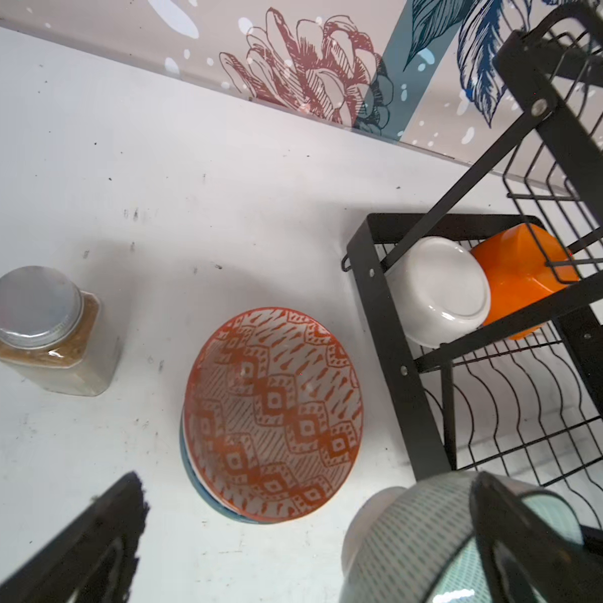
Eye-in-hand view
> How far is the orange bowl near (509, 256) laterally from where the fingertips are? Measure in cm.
right: 22.3cm
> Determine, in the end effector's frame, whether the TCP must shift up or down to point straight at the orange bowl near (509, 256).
down
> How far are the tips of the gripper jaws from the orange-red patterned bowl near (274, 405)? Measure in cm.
16.3cm
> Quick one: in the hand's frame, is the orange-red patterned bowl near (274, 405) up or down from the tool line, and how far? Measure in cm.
down: 9.5cm
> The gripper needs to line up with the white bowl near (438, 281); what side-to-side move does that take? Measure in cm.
right: 13.7cm
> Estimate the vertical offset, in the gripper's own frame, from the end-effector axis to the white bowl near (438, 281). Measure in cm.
down: 5.3cm
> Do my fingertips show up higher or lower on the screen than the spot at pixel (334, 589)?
higher
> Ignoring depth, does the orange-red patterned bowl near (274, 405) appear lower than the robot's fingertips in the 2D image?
no
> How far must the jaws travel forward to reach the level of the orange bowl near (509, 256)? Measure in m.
0.278m
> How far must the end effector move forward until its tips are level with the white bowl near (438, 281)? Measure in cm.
24.4cm
